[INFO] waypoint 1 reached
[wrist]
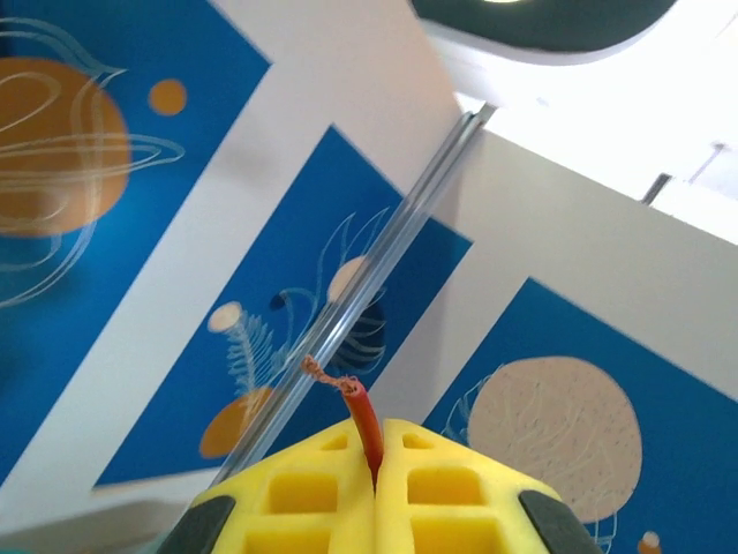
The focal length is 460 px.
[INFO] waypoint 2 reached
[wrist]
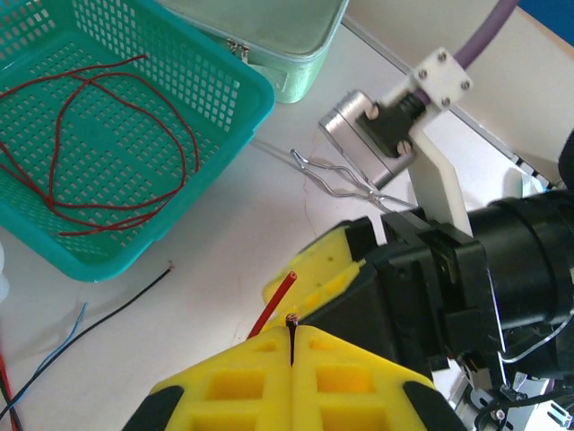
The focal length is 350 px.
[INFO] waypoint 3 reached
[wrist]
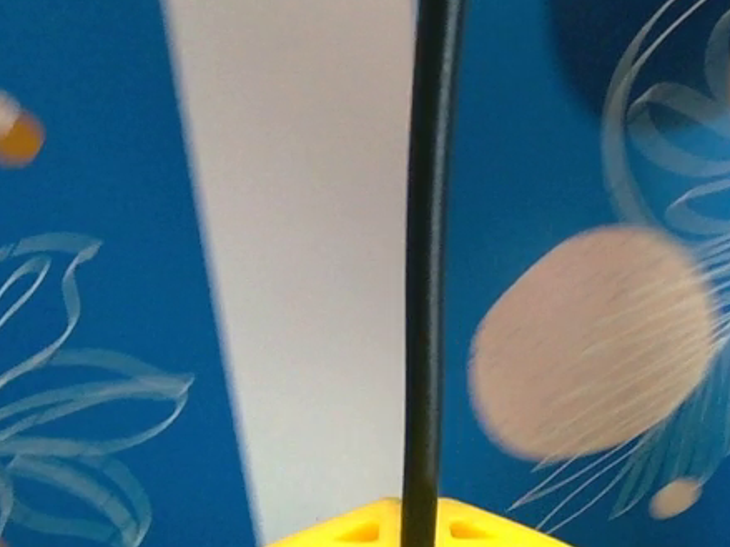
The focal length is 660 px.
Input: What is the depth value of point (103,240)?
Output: 0.362 m from the camera.
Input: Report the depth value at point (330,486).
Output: Close to 0.440 m.
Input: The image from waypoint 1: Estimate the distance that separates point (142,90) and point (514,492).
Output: Straight line: 0.469 m.
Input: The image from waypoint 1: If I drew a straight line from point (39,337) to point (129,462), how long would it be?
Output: Estimated: 0.293 m.
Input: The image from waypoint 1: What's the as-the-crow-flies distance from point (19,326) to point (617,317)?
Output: Roughly 0.747 m.
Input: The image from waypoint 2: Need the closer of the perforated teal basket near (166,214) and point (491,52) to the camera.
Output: The perforated teal basket near (166,214), by the look of it.
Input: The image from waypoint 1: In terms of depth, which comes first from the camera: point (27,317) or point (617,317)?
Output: The nearer one is point (27,317).
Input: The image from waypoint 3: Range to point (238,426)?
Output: Approximately 0.415 m.
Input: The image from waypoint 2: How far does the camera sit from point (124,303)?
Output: Looks like 0.367 m.
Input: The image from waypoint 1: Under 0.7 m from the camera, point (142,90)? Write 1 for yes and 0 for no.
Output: 1
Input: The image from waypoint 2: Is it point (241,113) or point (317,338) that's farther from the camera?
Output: Point (241,113) is the more distant one.
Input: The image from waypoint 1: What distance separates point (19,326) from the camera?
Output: Point (19,326) sits about 0.448 m away.
